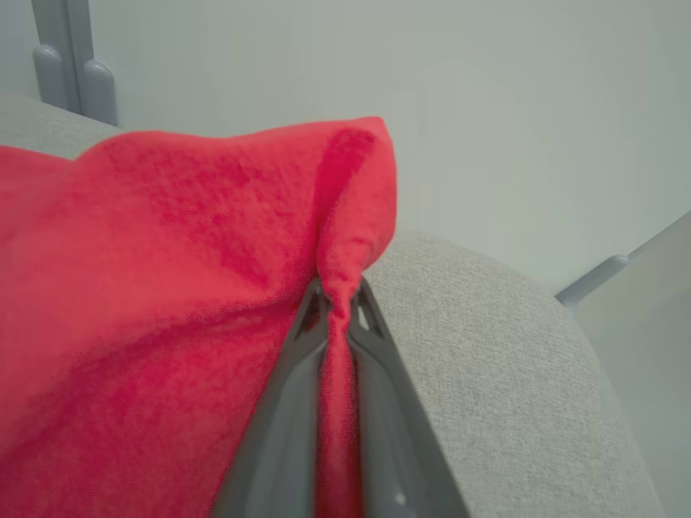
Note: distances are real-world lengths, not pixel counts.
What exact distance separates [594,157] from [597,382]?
0.424 m

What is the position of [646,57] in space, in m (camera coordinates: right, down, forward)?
(0.374, -0.250, 0.444)

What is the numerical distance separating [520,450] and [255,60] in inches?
19.22

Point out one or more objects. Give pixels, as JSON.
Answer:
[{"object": "garment", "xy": [114, 273]}]

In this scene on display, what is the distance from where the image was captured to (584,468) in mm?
203

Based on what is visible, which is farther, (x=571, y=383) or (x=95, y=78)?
(x=95, y=78)

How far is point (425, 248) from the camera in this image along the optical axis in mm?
280

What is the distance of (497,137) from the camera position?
527 millimetres

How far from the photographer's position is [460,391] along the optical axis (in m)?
0.196

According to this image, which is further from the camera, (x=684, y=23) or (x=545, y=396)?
(x=684, y=23)

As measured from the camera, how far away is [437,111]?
498mm

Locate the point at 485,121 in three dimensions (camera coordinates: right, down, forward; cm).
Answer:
(19.6, -19.4, 50.9)

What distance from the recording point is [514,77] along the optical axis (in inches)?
18.30

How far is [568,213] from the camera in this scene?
630 millimetres

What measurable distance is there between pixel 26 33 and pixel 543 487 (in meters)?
0.700

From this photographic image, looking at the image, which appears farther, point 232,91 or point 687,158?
point 687,158

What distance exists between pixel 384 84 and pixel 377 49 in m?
0.045

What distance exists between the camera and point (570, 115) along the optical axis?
501 millimetres
